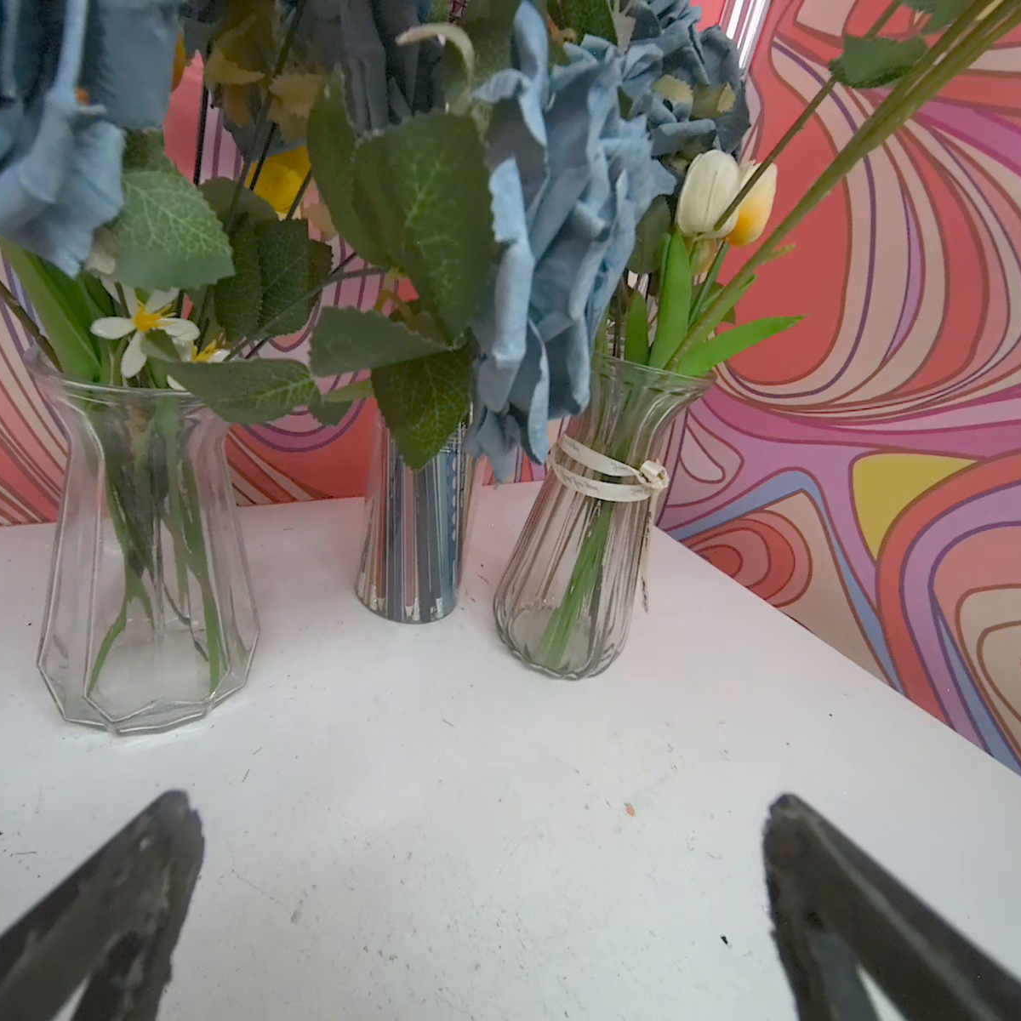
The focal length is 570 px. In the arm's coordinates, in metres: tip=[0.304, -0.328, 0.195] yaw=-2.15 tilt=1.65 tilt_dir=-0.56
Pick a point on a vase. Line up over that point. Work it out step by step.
Vase: at (566, 593)
Where the gripper would land: below the picture
Offset right in the picture ≈ 0.091 m
Offset up in the picture ≈ 0.272 m
Picture right, in the arm's axes = (cos(yaw), sin(yaw)) = (cos(-2.15), sin(-2.15)) = (-0.547, -0.837)
Picture up, in the arm's axes = (-sin(yaw), cos(yaw)) = (0.837, -0.547)
Move = offset right × picture right + offset up × picture up = 0.091 × (-0.547, -0.837) + 0.272 × (0.837, -0.547) = (0.178, -0.225) m
Target = tip + move = (0.304, -0.328) + (0.178, -0.225) = (0.482, -0.553) m
Length of the move = √(0.178² + (-0.225)²) = 0.287 m
Lined up to begin with (within 0.02 m)? 0.287 ≥ 0.02, so no
